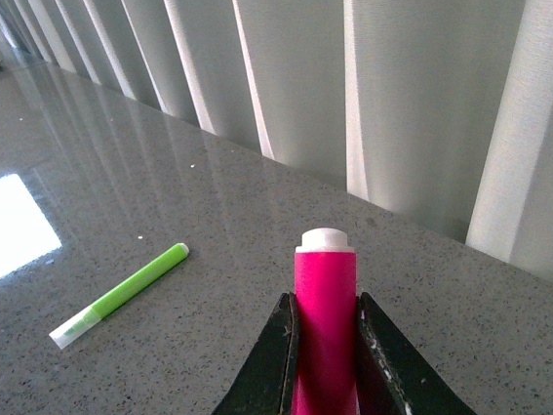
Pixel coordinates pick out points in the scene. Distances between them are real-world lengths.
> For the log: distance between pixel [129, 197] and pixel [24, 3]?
91.7 centimetres
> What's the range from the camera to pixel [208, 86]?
55.0 centimetres
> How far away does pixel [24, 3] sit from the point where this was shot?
106.1 centimetres
